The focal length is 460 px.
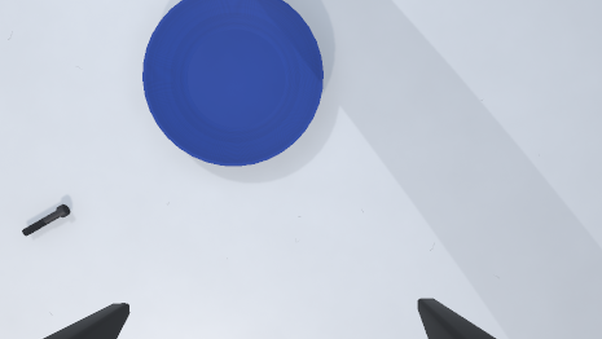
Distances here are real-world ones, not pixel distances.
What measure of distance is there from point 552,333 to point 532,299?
0.136 ft

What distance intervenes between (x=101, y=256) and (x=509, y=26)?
0.47 metres

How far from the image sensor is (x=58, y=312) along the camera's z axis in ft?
1.57

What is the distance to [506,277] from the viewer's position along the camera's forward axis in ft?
1.56

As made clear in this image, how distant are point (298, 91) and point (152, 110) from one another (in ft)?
0.46

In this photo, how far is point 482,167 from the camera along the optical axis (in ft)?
1.53

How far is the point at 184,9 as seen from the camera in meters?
0.43

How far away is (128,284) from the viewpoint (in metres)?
0.48

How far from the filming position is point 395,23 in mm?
455

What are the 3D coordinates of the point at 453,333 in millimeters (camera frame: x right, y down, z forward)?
(37, 40, 113)

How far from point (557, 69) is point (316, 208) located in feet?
0.92

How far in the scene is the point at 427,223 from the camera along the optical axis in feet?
1.55

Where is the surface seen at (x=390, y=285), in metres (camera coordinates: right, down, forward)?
(0.092, 0.119, 0.477)

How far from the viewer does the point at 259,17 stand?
443 millimetres
